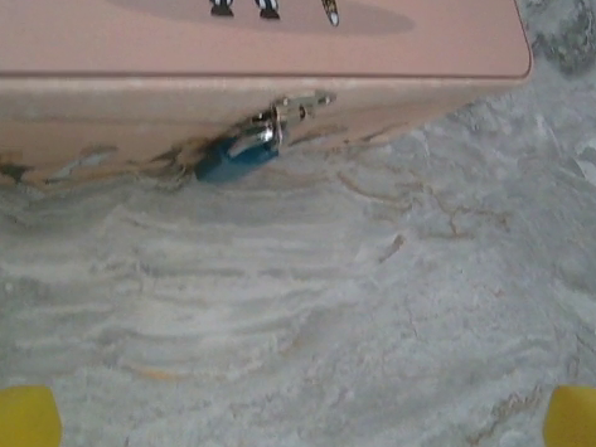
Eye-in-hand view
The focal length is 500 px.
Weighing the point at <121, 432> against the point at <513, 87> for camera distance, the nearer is the point at <121, 432>.
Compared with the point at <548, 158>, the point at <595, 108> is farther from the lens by 5.9 cm.
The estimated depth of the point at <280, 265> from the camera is 22.3 cm.
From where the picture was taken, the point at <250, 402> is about 20.2 cm away.
